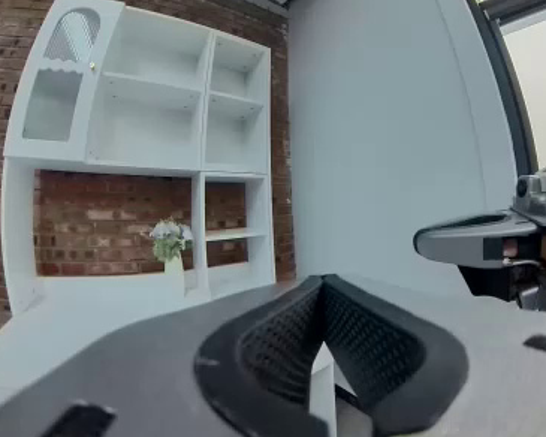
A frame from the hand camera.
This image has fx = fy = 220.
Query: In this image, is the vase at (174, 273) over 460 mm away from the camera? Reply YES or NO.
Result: YES
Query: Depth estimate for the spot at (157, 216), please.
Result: 1080 mm.
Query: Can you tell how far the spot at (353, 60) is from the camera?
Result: About 897 mm.
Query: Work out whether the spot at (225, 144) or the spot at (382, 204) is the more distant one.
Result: The more distant is the spot at (225, 144).
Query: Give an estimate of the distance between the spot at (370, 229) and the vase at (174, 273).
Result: That's roughly 839 mm.
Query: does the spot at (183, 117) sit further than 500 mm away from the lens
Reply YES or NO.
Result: YES
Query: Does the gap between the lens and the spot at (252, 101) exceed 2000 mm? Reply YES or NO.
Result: NO
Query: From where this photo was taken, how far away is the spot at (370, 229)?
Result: 944 mm, roughly.
